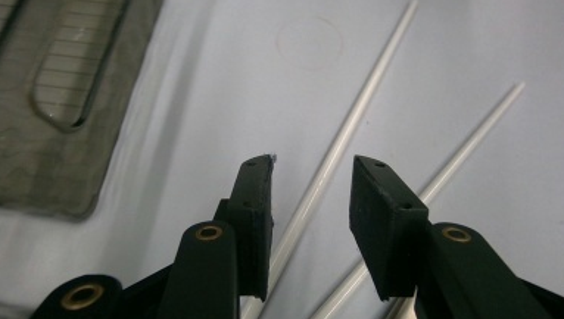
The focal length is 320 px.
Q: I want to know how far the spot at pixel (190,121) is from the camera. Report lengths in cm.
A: Approx. 17.4 cm
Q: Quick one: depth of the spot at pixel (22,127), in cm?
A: Approx. 17.2 cm
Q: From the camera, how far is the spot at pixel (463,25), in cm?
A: Approx. 19.6 cm
